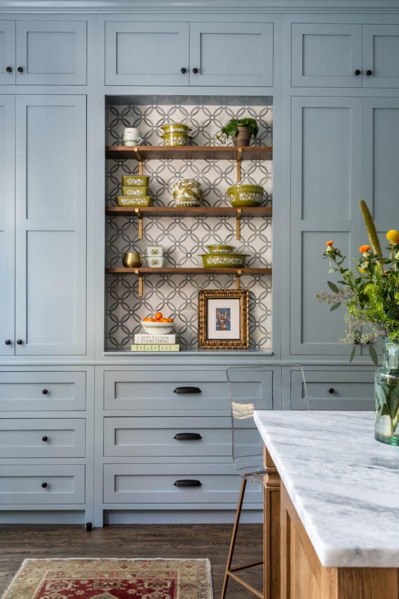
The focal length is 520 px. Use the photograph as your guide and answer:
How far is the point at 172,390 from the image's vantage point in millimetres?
2967

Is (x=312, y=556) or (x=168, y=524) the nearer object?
(x=312, y=556)

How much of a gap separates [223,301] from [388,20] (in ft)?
6.26

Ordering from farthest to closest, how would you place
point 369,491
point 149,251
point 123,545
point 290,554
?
1. point 149,251
2. point 123,545
3. point 290,554
4. point 369,491

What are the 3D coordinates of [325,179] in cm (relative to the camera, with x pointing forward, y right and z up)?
(301, 73, 70)

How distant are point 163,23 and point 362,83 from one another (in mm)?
1205

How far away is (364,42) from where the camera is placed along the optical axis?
9.86ft

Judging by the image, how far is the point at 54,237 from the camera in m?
3.00

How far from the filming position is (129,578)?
2342mm

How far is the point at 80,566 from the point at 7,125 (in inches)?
94.5

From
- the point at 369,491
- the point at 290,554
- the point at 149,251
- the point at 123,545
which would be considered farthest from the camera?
the point at 149,251

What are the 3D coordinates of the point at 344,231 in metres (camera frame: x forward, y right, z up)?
(3.01, 0.84, 0.40)

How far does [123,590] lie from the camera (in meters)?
2.23

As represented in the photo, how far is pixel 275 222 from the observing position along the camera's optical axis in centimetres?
300

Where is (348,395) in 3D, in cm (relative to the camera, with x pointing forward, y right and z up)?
(297, 86, -55)

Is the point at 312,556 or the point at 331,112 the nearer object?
the point at 312,556

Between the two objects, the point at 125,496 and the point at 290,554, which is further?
the point at 125,496

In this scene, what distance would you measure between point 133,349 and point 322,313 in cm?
112

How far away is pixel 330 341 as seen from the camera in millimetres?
2998

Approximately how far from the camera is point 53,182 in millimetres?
3006

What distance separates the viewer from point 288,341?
2.99m

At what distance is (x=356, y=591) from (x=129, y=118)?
314 cm

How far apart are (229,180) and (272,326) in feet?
3.38
